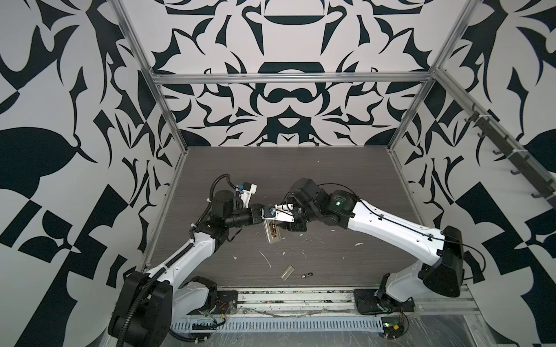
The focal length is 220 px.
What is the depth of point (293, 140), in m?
1.24
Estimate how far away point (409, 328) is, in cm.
70.5
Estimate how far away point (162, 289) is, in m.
0.41
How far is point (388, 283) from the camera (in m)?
0.65
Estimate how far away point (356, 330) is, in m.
0.71
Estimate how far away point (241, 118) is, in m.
1.13
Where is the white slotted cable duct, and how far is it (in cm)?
(199, 323), 73.8 cm
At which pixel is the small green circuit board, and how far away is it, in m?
(393, 327), 0.714 m
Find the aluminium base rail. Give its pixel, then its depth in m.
(269, 301), 0.765 m
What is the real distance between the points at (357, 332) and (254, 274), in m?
0.39
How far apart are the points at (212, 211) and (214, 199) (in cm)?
3.9
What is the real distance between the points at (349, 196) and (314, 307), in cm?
46.3
